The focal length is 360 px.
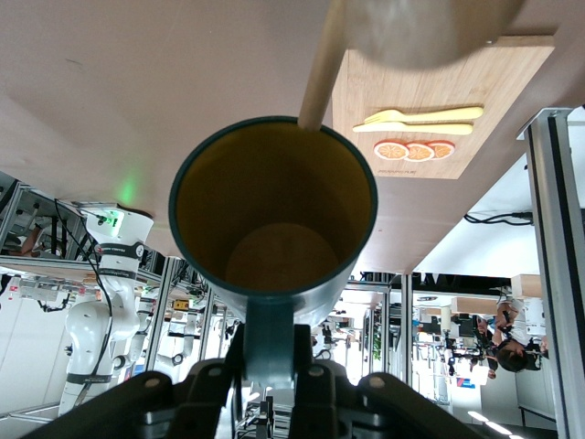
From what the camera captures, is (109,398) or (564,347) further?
(564,347)

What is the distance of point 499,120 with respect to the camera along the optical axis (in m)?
0.50

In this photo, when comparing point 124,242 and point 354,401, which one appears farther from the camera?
point 124,242

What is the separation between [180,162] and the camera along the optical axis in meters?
0.76

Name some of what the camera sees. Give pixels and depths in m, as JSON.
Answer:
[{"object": "thin rack dowel", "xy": [320, 68], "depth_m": 0.122}, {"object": "cup", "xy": [273, 209], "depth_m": 0.207}]

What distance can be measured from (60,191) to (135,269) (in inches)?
11.99

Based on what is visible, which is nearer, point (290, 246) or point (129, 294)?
point (290, 246)

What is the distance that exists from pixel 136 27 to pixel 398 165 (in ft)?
1.52

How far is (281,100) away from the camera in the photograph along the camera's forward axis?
0.53 metres

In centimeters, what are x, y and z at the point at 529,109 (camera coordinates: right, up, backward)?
(32.8, 16.0, -49.2)

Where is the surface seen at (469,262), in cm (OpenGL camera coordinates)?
(67.3, -15.0, -136.5)

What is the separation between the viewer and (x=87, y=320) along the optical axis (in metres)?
0.94

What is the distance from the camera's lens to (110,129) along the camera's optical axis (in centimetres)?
64.8

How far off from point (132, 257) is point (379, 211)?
0.75 metres

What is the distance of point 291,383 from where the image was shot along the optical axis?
12.9 cm

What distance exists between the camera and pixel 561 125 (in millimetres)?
492

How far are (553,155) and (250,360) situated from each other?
1.734 ft

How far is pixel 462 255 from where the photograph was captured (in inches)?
50.54
